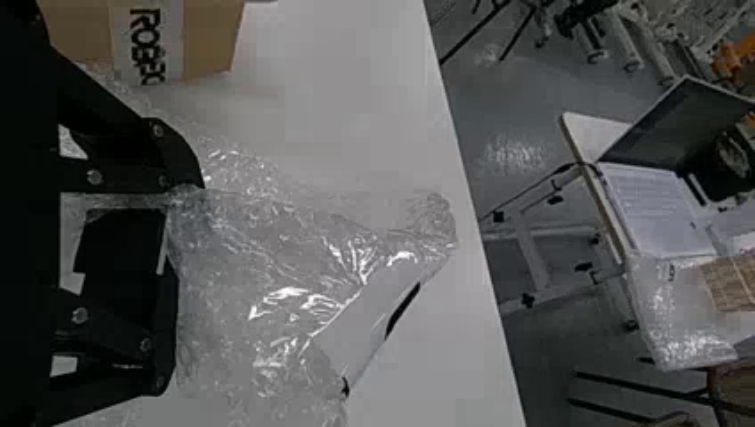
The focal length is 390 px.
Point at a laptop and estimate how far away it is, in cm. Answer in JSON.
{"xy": [656, 166], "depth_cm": 100.2}
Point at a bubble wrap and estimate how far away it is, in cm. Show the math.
Position in the image: (681, 319)
Edges: (663, 261), (696, 366)
Size in the image = √((696 − 663)² + (366 − 261)²) = 110 px
Physical size ≈ 21.1 cm
Distance from the camera = focal length × physical size ÷ size in the image = 390 × 21.1 ÷ 110 = 74.8 cm
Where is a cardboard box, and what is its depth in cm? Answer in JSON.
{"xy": [184, 31], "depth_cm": 33.0}
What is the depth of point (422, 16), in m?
0.607
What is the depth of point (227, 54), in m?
0.380
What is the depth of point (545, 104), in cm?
245.9
